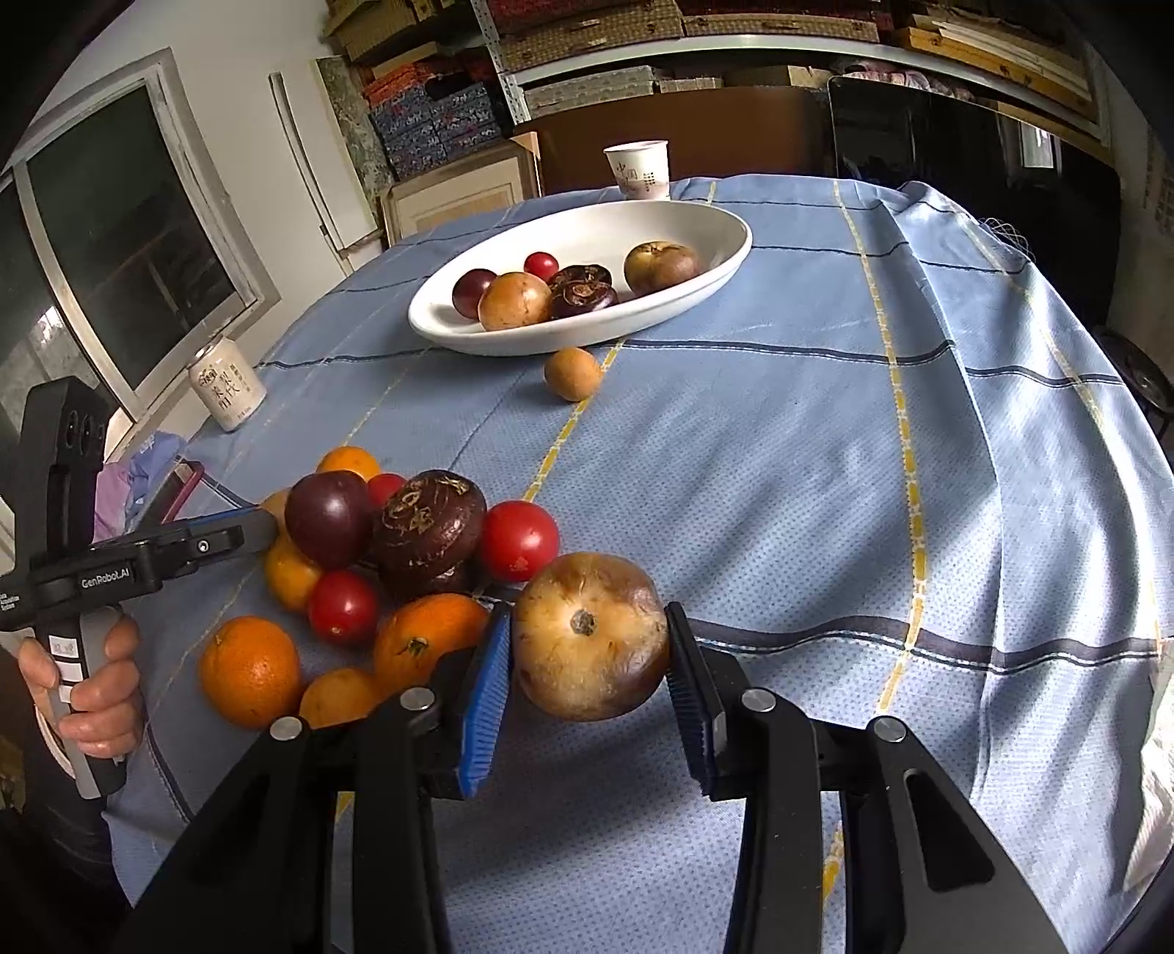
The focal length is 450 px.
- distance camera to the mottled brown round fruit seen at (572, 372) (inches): 8
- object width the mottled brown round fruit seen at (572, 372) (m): 0.03
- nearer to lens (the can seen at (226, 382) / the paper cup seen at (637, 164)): can
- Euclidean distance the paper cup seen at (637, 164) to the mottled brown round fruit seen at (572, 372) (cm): 36
